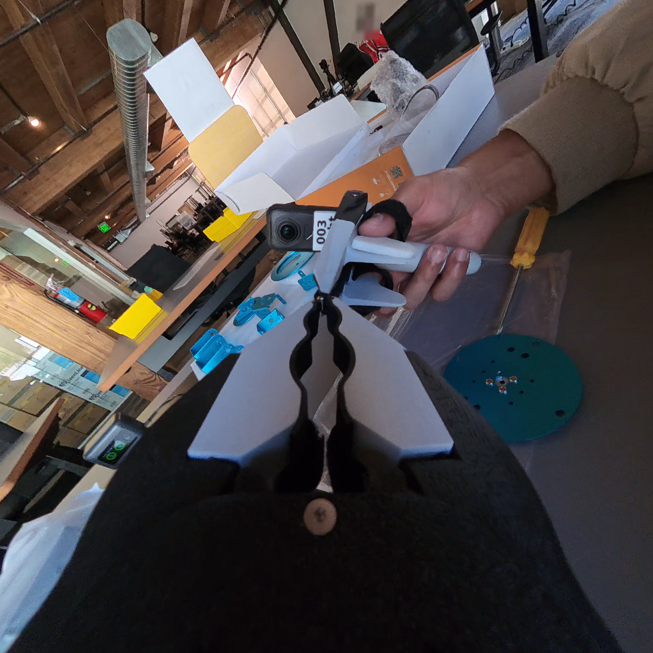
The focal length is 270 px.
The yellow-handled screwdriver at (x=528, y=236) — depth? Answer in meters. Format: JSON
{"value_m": 0.24}

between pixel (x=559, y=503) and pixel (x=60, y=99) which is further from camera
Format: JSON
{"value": "pixel (x=60, y=99)"}

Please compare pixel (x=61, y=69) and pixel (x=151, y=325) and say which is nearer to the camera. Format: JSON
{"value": "pixel (x=151, y=325)"}

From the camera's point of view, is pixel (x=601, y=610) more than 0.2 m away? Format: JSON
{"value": false}

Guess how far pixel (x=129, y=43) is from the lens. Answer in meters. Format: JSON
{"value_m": 3.12}

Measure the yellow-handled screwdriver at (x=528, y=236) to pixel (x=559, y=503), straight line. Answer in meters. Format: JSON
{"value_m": 0.20}

